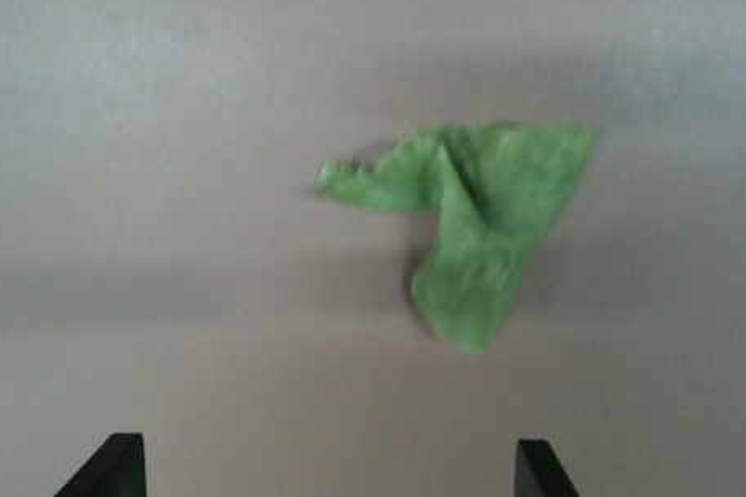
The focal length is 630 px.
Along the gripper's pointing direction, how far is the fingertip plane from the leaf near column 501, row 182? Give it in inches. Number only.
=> 4.9
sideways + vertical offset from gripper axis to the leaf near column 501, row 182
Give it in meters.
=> right: 0.069, up: 0.073
